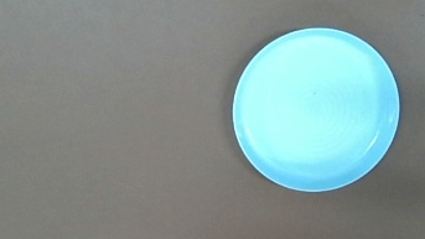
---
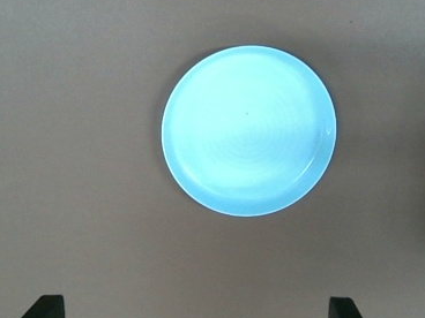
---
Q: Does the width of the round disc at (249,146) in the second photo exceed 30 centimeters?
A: No
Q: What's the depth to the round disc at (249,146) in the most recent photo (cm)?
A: 49.1 centimeters or so.
